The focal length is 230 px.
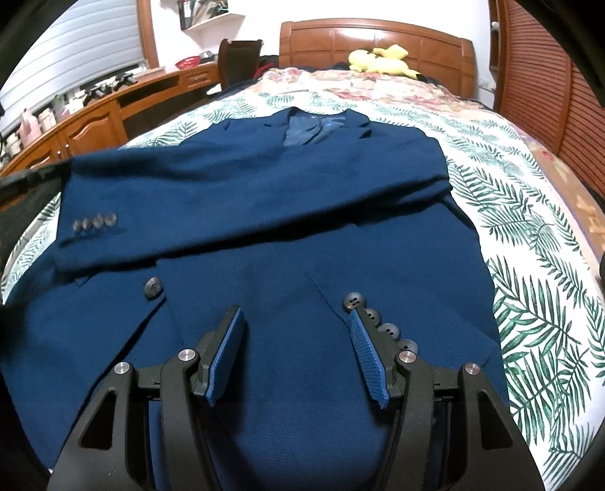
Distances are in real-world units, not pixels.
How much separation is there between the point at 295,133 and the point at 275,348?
365 mm

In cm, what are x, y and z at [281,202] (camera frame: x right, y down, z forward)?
(-1.2, -3.9, 18.6)

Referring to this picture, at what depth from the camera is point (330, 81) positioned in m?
1.060

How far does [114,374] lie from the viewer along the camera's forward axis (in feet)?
0.181

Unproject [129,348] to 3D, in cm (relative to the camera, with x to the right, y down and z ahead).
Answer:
(-10.2, 6.0, 10.6)

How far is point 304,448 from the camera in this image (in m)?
0.072

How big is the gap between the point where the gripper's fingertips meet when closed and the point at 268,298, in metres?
0.019

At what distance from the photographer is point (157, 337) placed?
4.44 inches

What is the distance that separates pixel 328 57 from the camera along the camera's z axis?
1224mm

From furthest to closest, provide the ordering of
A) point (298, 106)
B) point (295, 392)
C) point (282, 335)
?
point (298, 106), point (282, 335), point (295, 392)

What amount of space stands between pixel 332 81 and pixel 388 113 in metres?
0.818

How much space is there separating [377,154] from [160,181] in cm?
24.8

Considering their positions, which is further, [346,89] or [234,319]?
[346,89]

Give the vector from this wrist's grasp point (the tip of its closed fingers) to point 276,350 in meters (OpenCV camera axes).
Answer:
(-0.011, 0.014, -0.020)

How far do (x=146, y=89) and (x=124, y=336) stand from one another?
155.8 cm

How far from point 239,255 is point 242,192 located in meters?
0.073

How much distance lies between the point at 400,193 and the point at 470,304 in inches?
4.62

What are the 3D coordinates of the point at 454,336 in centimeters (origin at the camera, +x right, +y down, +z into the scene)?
(8.8, 4.8, 10.2)

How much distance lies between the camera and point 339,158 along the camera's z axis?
0.239m

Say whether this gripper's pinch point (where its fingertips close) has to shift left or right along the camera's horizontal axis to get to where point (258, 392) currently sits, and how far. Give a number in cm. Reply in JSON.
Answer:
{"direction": "left", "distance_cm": 1.8}

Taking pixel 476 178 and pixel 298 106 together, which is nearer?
pixel 476 178

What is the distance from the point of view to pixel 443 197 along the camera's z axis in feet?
0.633

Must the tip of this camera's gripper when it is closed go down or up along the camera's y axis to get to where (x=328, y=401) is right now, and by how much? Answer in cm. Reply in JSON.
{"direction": "down", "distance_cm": 3.2}

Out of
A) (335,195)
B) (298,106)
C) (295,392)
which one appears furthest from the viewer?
(298,106)

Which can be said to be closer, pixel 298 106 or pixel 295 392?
pixel 295 392

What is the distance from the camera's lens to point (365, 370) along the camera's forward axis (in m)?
0.085

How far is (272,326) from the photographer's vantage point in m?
0.119
